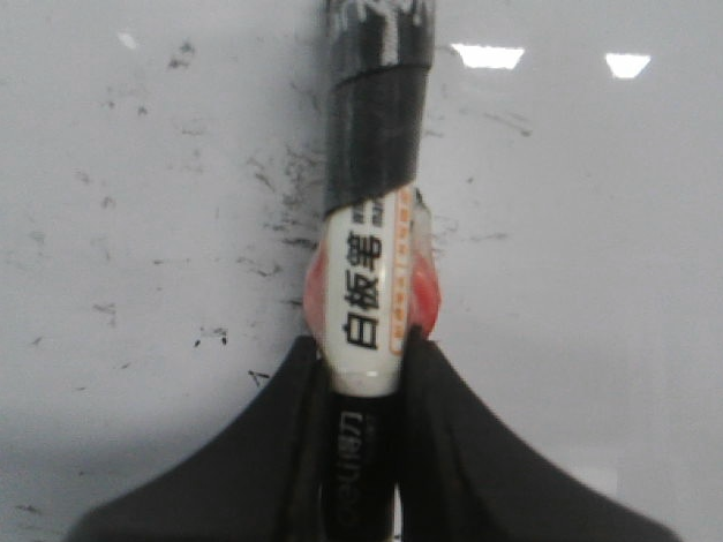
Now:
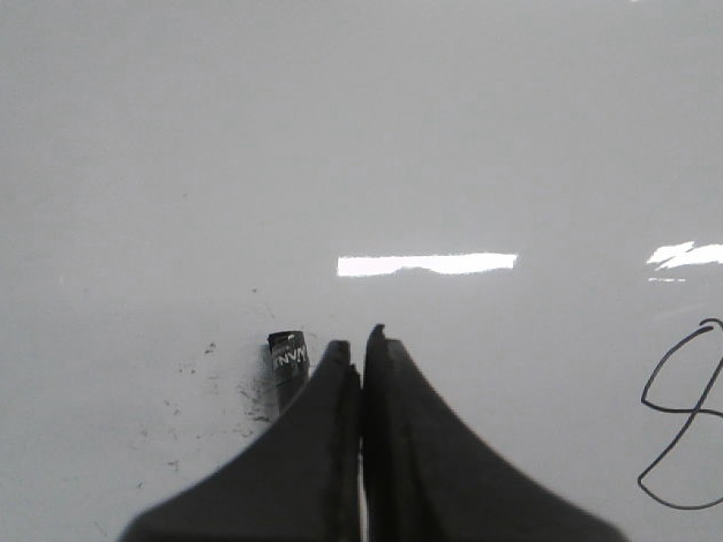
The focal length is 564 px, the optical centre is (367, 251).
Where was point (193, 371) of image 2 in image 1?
[140, 112]
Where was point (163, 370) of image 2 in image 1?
[68, 100]
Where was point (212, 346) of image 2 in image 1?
[187, 51]
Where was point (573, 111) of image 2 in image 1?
out of view
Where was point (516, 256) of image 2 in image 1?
out of view
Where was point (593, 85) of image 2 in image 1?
out of view
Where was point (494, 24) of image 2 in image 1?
out of view
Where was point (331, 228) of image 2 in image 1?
out of view
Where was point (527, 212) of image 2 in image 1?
out of view
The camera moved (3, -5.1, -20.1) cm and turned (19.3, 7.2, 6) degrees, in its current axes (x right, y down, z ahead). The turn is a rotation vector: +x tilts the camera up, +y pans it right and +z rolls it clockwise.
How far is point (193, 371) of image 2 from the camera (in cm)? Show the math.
In image 1: (140, 112)
Lens distortion: small
With the camera's turn undone = (140, 112) rotated by (-19.3, -7.2, -6) degrees = (54, 332)
Disparity in x = 54 − 193 = -139 px
Pixels from centre = 54 − 367 = -313 px
Depth = (focal length × move right − pixels from centre × move ahead) ÷ disparity = (564 × 3 − (-313) × (-20.1)) ÷ (-139) = (1692 − 6291.3) ÷ (-139) = -4599.3 ÷ (-139) = 33.1 cm
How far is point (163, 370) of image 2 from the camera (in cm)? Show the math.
In image 1: (68, 100)
Lens distortion: small
With the camera's turn undone = (68, 100) rotated by (-19.3, -7.2, -6) degrees = (-26, 327)
Disparity in x = -26 − 163 = -189 px
Pixels from centre = -26 − 367 = -393 px
Depth = (focal length × move right − pixels from centre × move ahead) ÷ disparity = (564 × 3 − (-393) × (-20.1)) ÷ (-189) = (1692 − 7899.3) ÷ (-189) = -6207.3 ÷ (-189) = 32.8 cm
